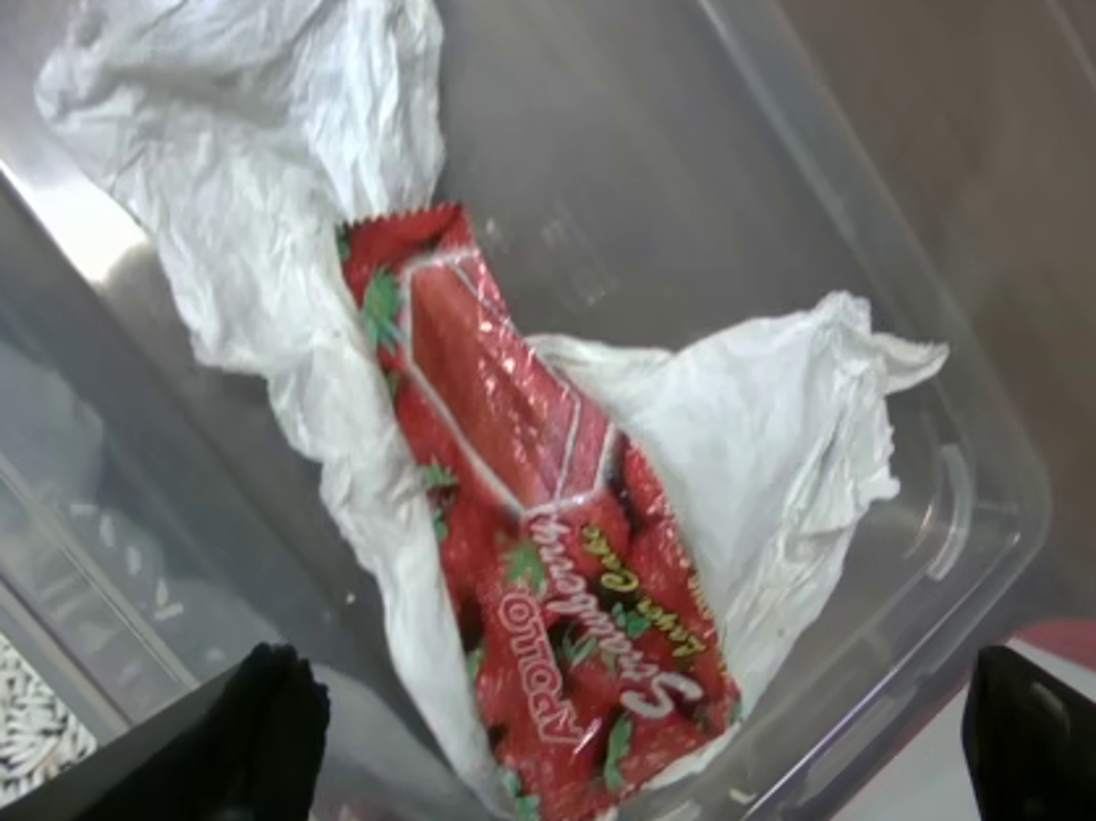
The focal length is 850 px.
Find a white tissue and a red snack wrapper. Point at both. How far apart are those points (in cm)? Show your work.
White tissue: at (239, 87), depth: about 16.5 cm
Red snack wrapper: at (605, 688), depth: about 18.0 cm
Offset across the image: about 14.2 cm
Depth offset = 18.0 - 16.5 = 1.5 cm
Distance = sqrt(offset across the image^2 + depth offset^2) = sqrt(14.2^2 + 1.5^2) = 14.3 cm
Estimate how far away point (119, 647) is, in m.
0.177
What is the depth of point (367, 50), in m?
0.175
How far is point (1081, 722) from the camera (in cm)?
7.3
